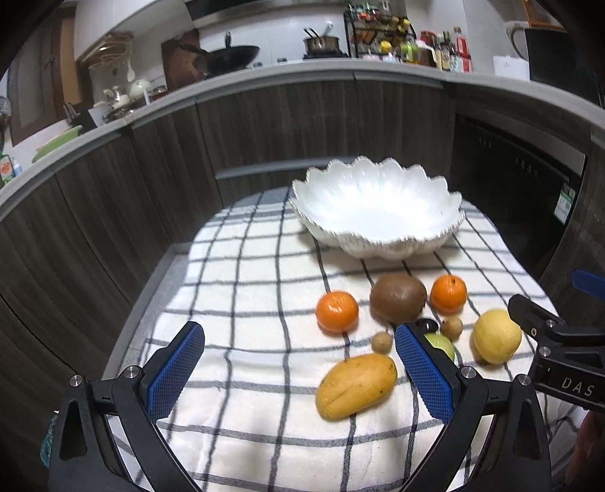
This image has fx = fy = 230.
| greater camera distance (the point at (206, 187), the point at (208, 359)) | The point at (206, 187) |
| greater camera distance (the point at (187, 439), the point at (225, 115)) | The point at (225, 115) |
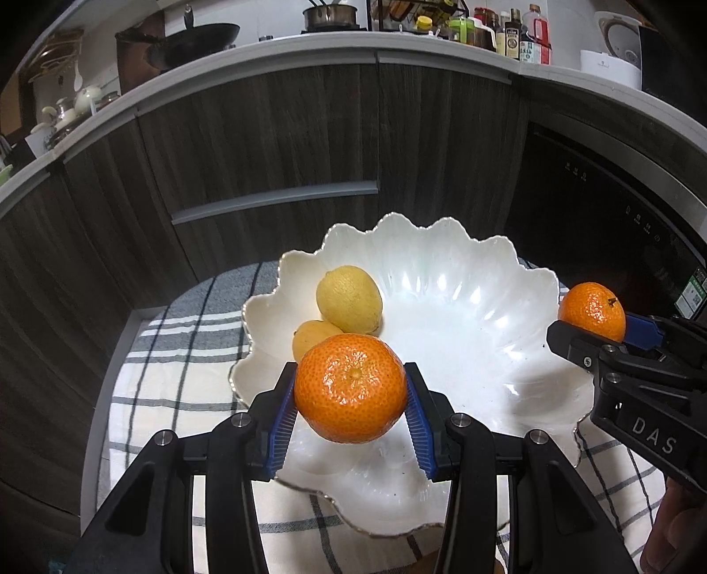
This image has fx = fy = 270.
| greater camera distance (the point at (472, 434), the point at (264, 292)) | The point at (264, 292) |
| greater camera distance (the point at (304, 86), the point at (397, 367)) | The point at (304, 86) |
